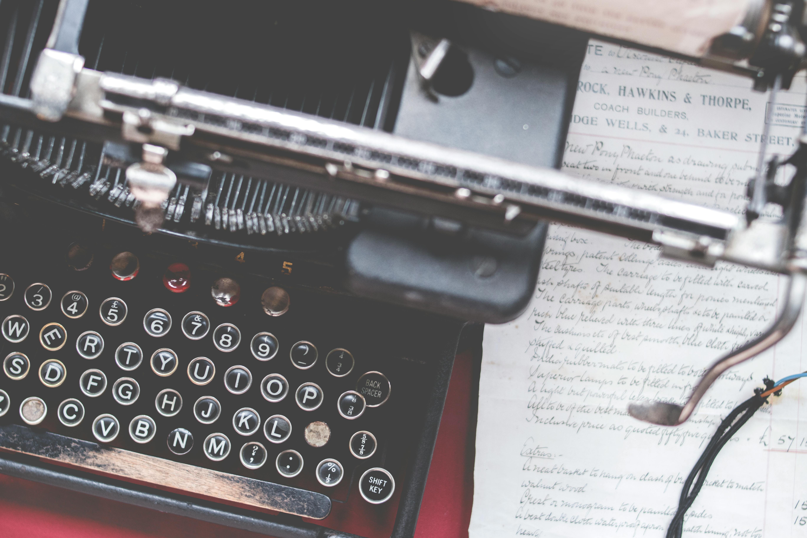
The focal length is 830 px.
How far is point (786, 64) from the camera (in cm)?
38.1
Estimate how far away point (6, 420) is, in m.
0.502
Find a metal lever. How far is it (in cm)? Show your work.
Position in the image: (151, 186)
Edges: (148, 231), (152, 145)
Apparent size = sqrt((152 - 148)**2 + (231 - 145)**2) = 86 px
Real size ~ 3.9 cm
Depth = focal length * real size / apparent size = 830 * 3.9 / 86 = 37.6 cm
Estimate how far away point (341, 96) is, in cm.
43.2
